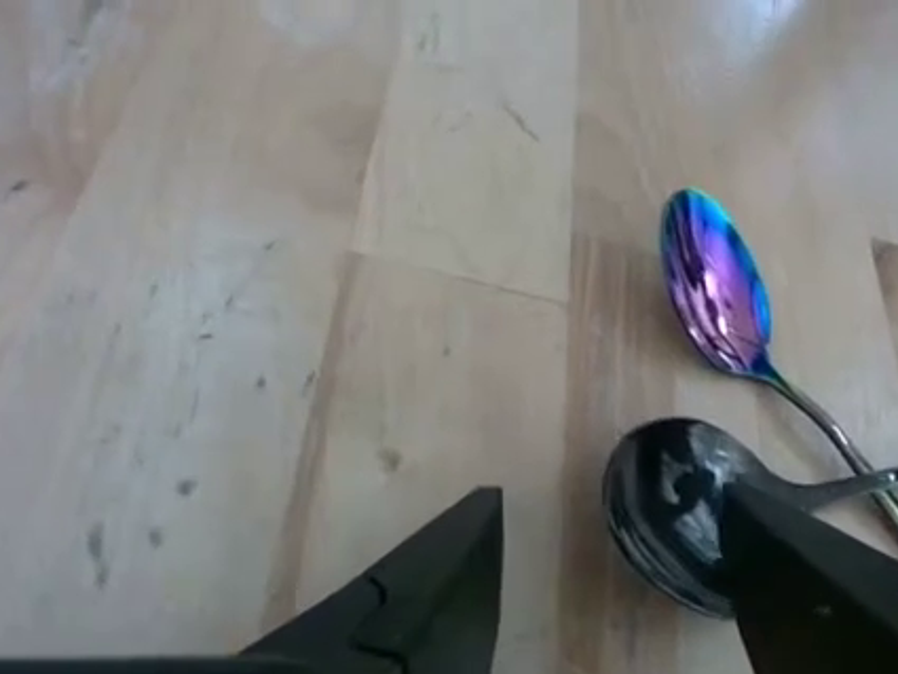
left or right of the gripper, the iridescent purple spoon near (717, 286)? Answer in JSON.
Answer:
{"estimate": "right"}
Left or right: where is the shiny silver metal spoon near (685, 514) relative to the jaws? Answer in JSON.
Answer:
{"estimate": "right"}
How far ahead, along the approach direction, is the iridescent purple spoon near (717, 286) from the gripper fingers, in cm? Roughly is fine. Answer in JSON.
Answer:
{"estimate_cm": 5}
